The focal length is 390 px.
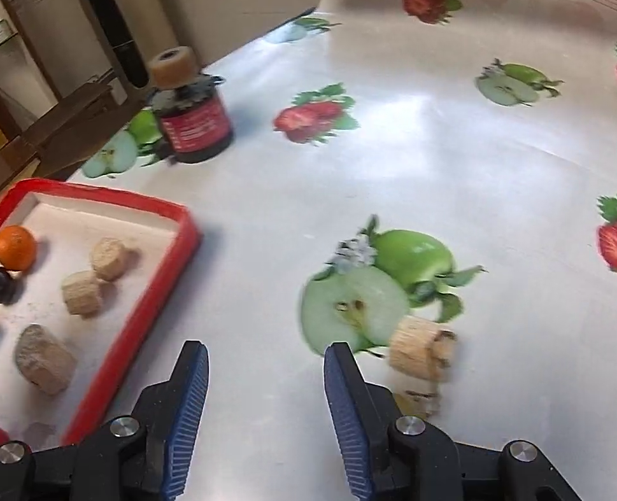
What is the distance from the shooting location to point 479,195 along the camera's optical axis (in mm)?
234

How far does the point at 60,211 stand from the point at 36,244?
1.69 inches

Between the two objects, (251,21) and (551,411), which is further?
(251,21)

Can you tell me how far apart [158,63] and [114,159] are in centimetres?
11.6

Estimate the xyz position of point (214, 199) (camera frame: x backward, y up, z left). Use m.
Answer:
(-0.277, 0.037, 0.068)

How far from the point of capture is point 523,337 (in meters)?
0.17

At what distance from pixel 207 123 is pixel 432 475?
28.4 centimetres

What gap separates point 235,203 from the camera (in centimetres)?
27.0

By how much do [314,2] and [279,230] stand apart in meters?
1.42

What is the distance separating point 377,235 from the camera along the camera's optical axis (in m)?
0.23

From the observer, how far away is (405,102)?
30.9cm

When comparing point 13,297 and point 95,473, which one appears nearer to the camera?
point 95,473

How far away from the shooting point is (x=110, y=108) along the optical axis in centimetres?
129.4

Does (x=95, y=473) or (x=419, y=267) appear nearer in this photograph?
(x=95, y=473)

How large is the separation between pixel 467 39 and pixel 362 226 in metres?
0.29

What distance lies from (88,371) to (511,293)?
0.24 meters

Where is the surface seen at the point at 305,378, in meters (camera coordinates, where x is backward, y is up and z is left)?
(-0.184, -0.062, 0.001)

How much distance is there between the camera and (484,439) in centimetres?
14.8

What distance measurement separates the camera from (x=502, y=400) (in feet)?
0.52

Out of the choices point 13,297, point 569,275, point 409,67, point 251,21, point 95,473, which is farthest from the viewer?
point 251,21

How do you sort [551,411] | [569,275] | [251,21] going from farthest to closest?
1. [251,21]
2. [569,275]
3. [551,411]

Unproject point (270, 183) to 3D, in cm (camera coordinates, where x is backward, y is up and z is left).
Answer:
(-27.6, 4.8, 2.6)

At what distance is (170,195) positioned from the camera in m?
0.29
